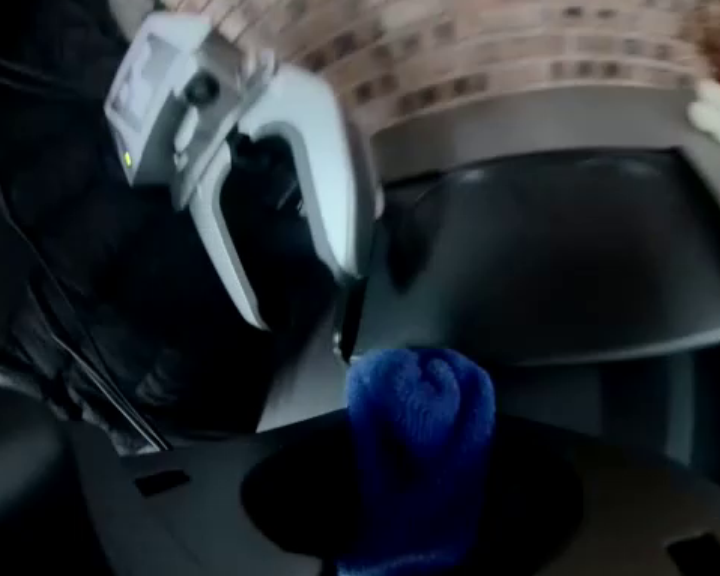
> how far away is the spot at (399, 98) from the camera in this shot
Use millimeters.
457 millimeters
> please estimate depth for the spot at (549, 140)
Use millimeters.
198 millimeters
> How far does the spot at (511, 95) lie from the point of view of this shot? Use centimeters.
27.6 centimeters
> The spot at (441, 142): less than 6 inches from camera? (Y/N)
N
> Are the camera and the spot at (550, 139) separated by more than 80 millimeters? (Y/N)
Y
